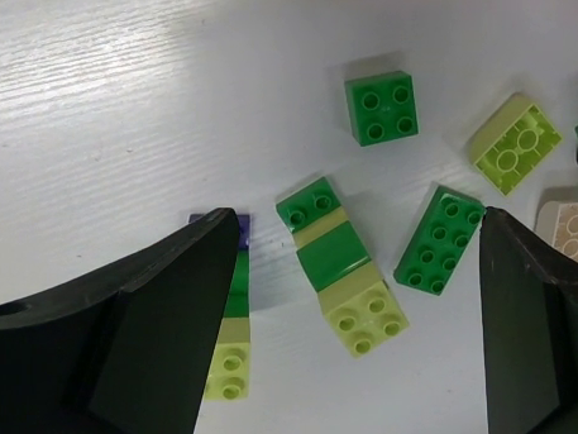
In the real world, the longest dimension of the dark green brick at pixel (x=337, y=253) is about 0.03m.
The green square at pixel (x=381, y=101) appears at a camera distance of 0.25m.
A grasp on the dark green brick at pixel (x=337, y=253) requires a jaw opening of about 0.02m.
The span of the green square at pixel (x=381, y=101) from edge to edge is 0.03m.
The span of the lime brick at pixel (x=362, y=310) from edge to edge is 0.03m.
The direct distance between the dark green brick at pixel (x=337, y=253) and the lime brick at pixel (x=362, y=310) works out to 0.03m.
